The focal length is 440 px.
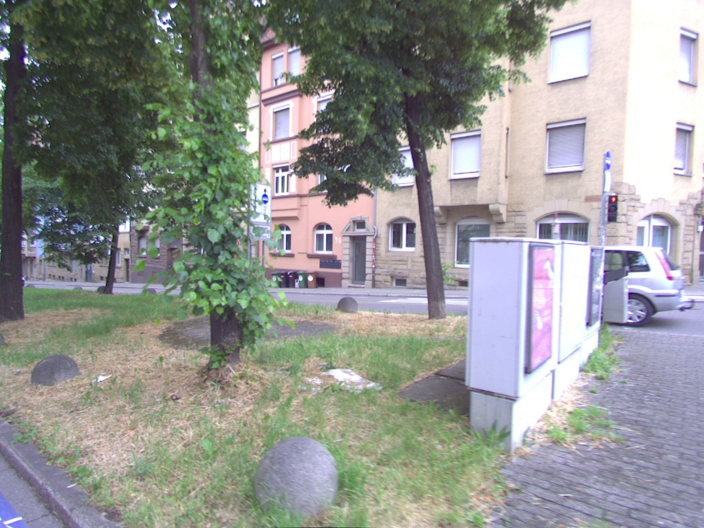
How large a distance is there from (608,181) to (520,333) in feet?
30.2

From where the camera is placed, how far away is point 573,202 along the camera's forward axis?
1605 centimetres

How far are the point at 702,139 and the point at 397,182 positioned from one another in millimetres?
15574

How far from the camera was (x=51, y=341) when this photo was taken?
6.79 metres

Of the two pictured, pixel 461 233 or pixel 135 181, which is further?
pixel 461 233

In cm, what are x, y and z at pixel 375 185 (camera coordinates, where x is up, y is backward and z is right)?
(128, -740, 40)

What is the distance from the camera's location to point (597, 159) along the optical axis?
51.0ft

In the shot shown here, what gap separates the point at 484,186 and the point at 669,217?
21.7 feet

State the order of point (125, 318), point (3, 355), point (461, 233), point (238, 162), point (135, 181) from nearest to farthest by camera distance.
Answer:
point (238, 162), point (3, 355), point (125, 318), point (135, 181), point (461, 233)

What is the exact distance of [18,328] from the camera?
860 centimetres

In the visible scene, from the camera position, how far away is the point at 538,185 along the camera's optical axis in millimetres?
16750

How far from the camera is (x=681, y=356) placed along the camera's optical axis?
18.6ft

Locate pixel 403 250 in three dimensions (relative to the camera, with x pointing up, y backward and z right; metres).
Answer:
(0.61, -20.71, 2.39)

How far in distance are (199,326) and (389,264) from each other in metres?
13.6

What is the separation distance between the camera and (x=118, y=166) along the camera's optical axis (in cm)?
1051

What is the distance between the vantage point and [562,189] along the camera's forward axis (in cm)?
1624

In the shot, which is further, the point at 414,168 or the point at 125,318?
the point at 125,318

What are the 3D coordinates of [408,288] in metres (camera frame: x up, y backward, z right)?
(-1.07, -19.87, 2.50)

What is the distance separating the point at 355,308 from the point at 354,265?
12478 millimetres

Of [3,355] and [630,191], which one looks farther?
[630,191]

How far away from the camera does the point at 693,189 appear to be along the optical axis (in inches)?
662

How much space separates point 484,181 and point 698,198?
302 inches

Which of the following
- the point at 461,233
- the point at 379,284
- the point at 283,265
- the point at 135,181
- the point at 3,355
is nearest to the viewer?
the point at 3,355
